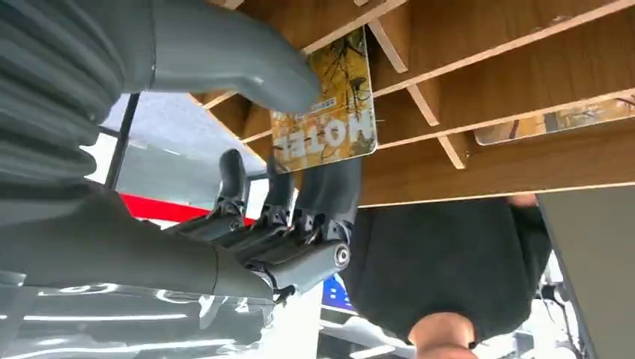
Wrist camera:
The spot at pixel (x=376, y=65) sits 116 millimetres from the camera.
